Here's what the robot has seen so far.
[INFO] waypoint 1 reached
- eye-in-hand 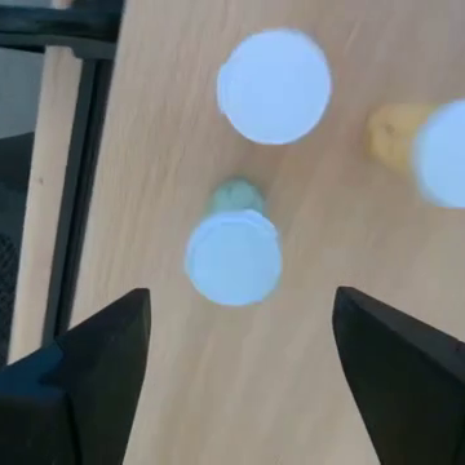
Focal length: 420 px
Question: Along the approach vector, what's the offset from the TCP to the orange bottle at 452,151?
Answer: 0.6cm

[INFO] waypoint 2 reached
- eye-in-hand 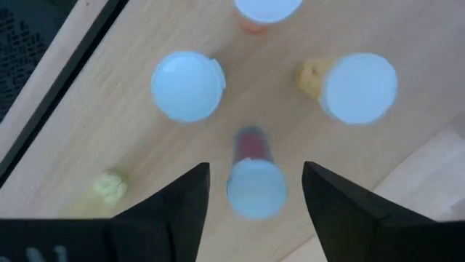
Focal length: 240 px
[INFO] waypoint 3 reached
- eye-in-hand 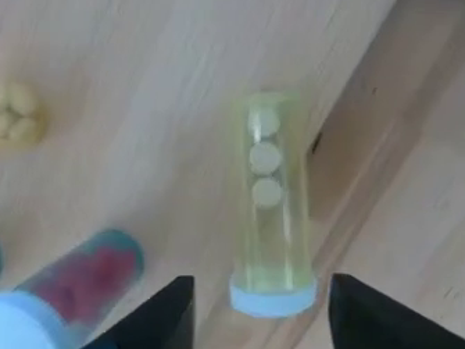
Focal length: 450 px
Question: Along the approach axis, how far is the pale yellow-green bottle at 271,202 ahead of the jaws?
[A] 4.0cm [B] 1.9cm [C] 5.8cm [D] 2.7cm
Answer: [A] 4.0cm

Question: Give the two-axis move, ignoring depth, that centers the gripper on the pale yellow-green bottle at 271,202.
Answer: right 0.5cm, up 1.0cm

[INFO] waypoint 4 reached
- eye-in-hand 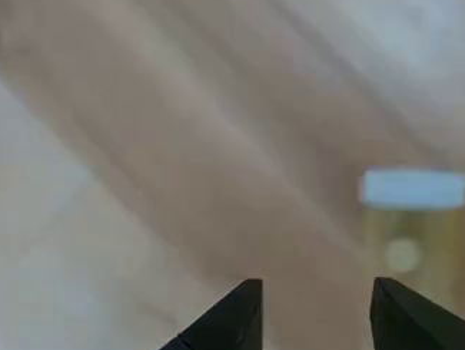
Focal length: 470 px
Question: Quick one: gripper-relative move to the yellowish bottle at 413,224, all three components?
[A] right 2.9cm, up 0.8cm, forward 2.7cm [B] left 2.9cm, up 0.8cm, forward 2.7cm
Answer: [A] right 2.9cm, up 0.8cm, forward 2.7cm

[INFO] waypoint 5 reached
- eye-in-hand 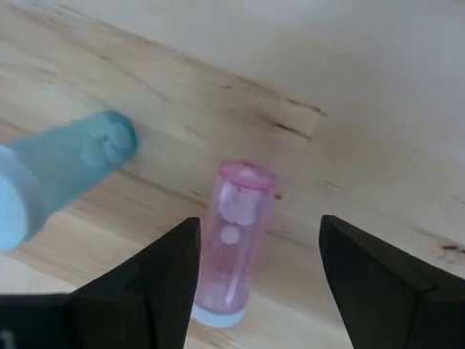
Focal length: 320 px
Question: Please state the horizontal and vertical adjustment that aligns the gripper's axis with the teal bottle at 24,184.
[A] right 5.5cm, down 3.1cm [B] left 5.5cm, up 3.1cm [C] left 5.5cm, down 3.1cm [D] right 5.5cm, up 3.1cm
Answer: [B] left 5.5cm, up 3.1cm

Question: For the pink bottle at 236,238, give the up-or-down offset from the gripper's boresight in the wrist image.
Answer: down 0.7cm

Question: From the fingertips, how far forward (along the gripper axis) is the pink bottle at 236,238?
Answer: 0.7cm

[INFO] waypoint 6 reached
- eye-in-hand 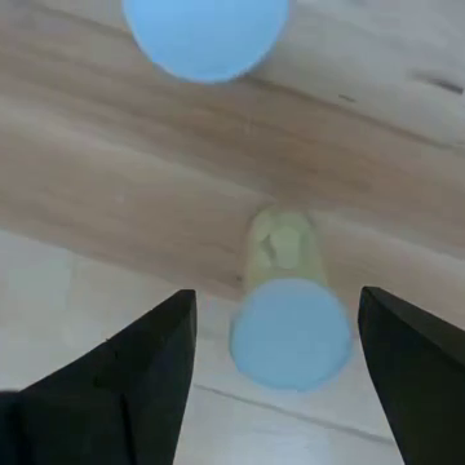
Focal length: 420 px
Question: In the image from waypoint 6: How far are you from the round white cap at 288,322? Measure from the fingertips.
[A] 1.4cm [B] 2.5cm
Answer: [B] 2.5cm

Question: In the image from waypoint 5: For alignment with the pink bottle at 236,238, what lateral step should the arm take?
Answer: left 0.9cm

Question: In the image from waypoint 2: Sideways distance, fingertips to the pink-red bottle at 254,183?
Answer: left 0.2cm

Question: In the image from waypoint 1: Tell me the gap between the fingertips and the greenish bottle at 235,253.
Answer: 1.4cm

